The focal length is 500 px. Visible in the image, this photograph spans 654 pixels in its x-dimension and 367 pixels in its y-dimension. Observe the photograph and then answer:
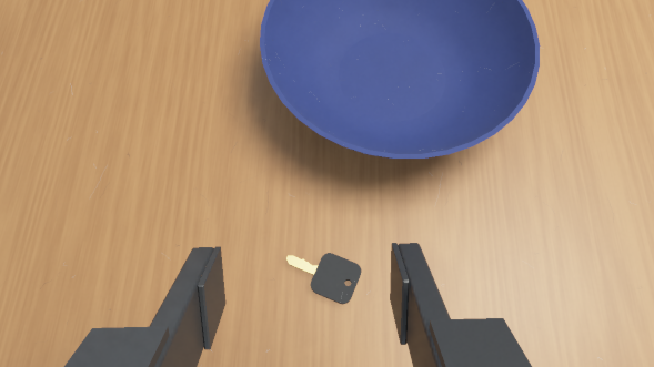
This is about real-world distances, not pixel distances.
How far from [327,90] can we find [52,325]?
0.727 feet

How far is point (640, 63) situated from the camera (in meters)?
0.37

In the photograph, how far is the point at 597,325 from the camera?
289mm

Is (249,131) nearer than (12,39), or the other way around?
(249,131)

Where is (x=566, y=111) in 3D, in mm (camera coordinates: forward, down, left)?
(349, -50, -167)

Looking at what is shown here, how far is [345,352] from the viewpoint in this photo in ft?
0.93

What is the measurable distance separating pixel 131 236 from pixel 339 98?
0.531 feet

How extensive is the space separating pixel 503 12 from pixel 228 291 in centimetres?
25.6

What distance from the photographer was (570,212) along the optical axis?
1.043ft

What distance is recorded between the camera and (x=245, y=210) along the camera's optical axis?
319 mm

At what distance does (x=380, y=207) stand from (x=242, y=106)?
119 millimetres

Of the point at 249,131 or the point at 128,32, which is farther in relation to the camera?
the point at 128,32

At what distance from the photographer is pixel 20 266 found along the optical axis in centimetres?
30.5

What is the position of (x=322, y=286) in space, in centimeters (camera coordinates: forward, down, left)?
(29.6, 6.1, 0.3)

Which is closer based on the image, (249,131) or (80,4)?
(249,131)

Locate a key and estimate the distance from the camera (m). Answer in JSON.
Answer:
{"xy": [331, 276], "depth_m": 0.299}

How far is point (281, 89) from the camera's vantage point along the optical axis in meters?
0.31

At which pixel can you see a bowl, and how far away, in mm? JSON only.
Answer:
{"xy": [401, 62], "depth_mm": 362}

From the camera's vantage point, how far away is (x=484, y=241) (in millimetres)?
310
